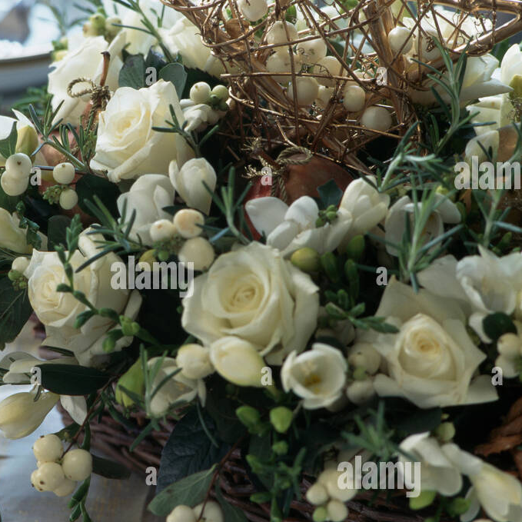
Question: Can I get the width of the green leaf at column 188, row 449?
[A] 5.2cm
[B] 1.2cm
[C] 2.5cm
[D] 11.0cm
Answer: [C] 2.5cm

Question: I need the width of the white freesia bud at column 316, row 375.
[A] 1.6cm
[B] 2.9cm
Answer: [B] 2.9cm

Question: Report the point-to-point distance between the white freesia bud at column 316, row 375 and the green leaf at column 188, row 449.
[A] 8.8cm
[B] 24.4cm
[C] 17.4cm
[D] 12.4cm
Answer: [A] 8.8cm

Question: What's the depth to the white freesia bud at column 316, row 375?
[A] 17.0cm
[B] 148.5cm
[C] 72.1cm
[D] 35.0cm
Answer: [C] 72.1cm

